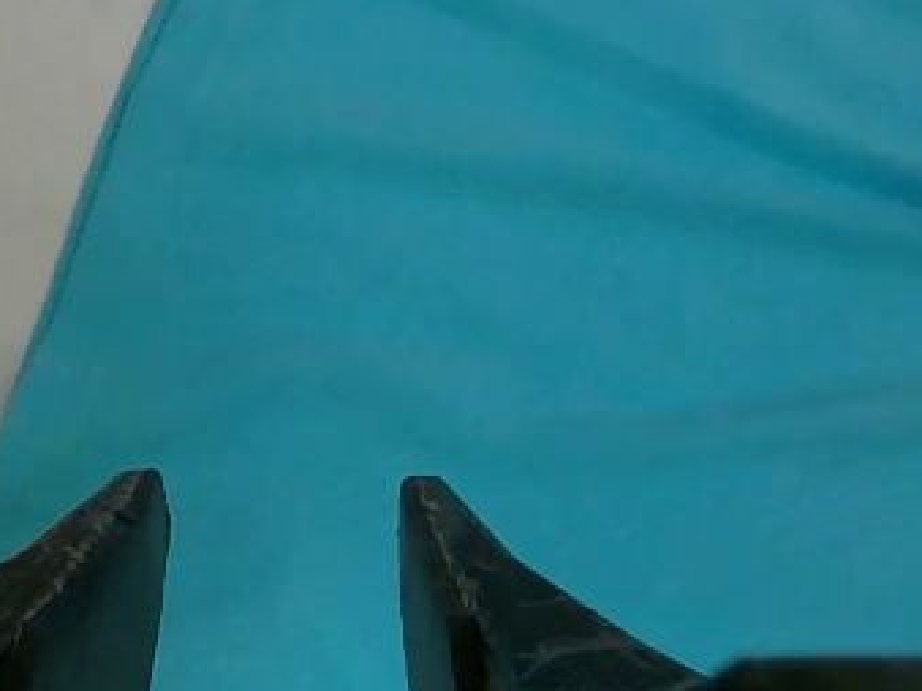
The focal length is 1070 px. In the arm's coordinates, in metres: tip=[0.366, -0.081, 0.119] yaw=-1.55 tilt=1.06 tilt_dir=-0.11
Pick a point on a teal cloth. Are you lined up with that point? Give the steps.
Teal cloth: pixel (629, 148)
Spot straight below the gripper: (195, 518)
Error right in the image ~ 0.113 m
Error up in the image ~ 0.100 m
Image right, in the arm's axes = (cos(yaw), sin(yaw)) = (cos(-1.55), sin(-1.55)) = (0.021, -1.000)
Image up, in the arm's axes = (-sin(yaw), cos(yaw)) = (1.000, 0.021)
Move = error right * image right + error up * image up = 0.113 * (0.021, -1.000) + 0.100 * (1.000, 0.021) = (0.102, -0.111) m
New position = tip + move = (0.366, -0.081) + (0.102, -0.111) = (0.468, -0.192) m
Distance to move = sqrt(0.102**2 + (-0.111)**2) = 0.151 m
Lined up (within 0.02 m)? 0.151 >= 0.02, so no
